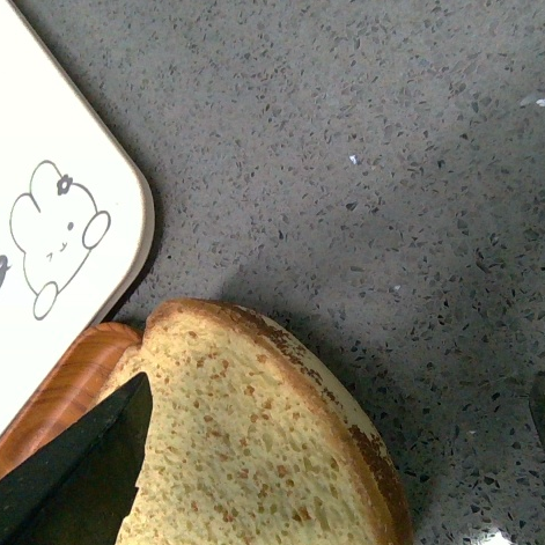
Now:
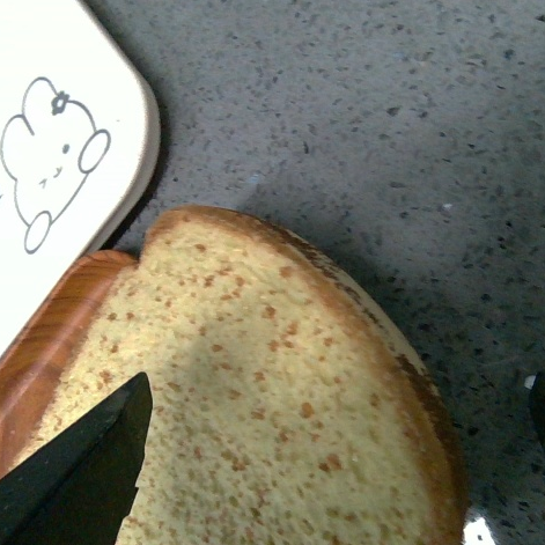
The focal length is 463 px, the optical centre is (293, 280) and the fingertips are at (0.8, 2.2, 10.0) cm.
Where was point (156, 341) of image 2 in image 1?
[157, 411]
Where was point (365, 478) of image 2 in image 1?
[328, 526]
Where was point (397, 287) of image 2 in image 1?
[359, 356]
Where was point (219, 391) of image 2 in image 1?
[210, 455]
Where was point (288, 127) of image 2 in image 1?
[265, 216]
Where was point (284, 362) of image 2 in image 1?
[262, 431]
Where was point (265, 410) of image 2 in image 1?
[248, 470]
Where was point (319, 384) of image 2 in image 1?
[290, 450]
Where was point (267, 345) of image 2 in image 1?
[248, 417]
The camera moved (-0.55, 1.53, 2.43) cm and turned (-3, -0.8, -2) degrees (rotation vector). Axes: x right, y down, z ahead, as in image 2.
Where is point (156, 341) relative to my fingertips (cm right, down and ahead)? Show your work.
In image 1: (157, 411)
Lens distortion: small
Without the rotation = (157, 411) rotated by (3, 0.8, 2) degrees = (162, 380)
Disparity in y = 380 - 341 = 39 px
Pixels from centre = 380 - 280 = 100 px
Depth = (focal length · move down - pixels from centre · move ahead) / disparity = (463 · 1.53 - 100 · 2.43) / 39 = (708.39 - 243) / 39 = 465.39 / 39 = 11.9 cm
Right of the camera = (x - centre x) · depth / focal length = (156 - 293) · 11.9 / 463 = -3.5 cm
Down from the camera = (y - centre y) · depth / focal length = (341 - 280) · 11.9 / 463 = 1.6 cm
Offset = (right, down, depth) - fingertips = (-3.5, 1.6, 11.9) - (0.8, 2.2, 10.0) = (-4.3, -0.6, 1.9) cm
Would the fingertips close on that exact spot? no
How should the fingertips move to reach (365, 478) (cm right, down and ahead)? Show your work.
In image 1: (328, 526)
Lens distortion: small
Without the rotation = (328, 526) rotated by (3, 0.8, 2) degrees = (326, 497)
Disparity in x = 326 - 365 = -39 px
Pixels from centre = 326 - 293 = 33 px
Depth = (focal length · move right - pixels from centre · move ahead) / disparity = (463 · (-0.55) - 33 · 2.43) / (-39) = (-254.65 - 80.19) / (-39) = -334.84 / (-39) = 8.6 cm
Right of the camera = (x - centre x) · depth / focal length = (365 - 293) · 8.6 / 463 = 1.3 cm
Down from the camera = (y - centre y) · depth / focal length = (478 - 280) · 8.6 / 463 = 3.7 cm
Offset = (right, down, depth) - fingertips = (1.3, 3.7, 8.6) - (0.8, 2.2, 10.0) = (0.5, 1.5, -1.4) cm
Would the fingertips close on that exact spot? yes
